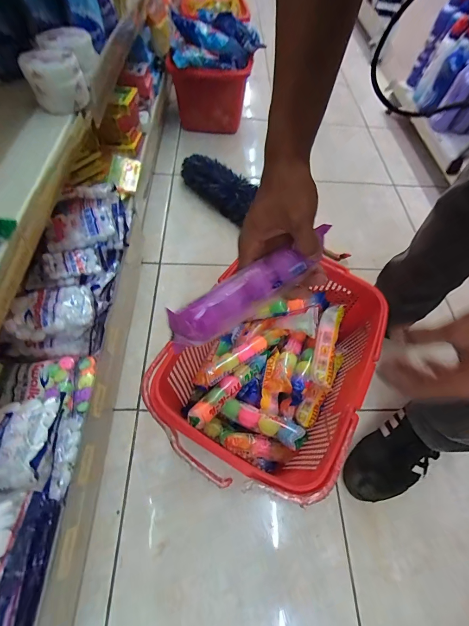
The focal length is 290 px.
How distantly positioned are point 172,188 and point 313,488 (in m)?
0.899

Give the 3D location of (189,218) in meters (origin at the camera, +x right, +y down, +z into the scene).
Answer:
(-0.137, -0.290, 0.899)

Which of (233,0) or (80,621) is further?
(233,0)

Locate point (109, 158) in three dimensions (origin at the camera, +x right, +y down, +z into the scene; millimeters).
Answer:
(-321, -397, 751)

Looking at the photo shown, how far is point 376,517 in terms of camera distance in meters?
0.533

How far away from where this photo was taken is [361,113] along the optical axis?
1264mm

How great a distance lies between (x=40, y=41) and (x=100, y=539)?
82.4 centimetres

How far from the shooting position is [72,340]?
1.590 feet

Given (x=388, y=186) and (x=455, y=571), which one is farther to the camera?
(x=388, y=186)

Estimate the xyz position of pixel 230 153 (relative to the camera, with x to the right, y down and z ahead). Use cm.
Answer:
(-1.8, -65.6, 120.6)

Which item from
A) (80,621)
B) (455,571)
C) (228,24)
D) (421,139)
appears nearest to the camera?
(80,621)

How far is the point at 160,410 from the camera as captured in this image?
429 millimetres

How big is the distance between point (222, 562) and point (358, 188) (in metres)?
1.123

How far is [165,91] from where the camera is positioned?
108.2 centimetres

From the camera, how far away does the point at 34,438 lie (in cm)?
37.1

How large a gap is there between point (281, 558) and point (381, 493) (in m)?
0.212

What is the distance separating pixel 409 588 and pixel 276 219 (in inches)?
25.32

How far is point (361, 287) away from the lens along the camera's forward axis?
0.561m

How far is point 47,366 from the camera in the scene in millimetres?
469

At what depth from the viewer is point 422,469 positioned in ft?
1.804

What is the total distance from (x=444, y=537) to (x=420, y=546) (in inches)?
2.11

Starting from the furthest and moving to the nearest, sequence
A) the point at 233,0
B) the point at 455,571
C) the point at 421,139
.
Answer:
the point at 233,0 > the point at 421,139 > the point at 455,571

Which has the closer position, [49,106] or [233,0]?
[49,106]
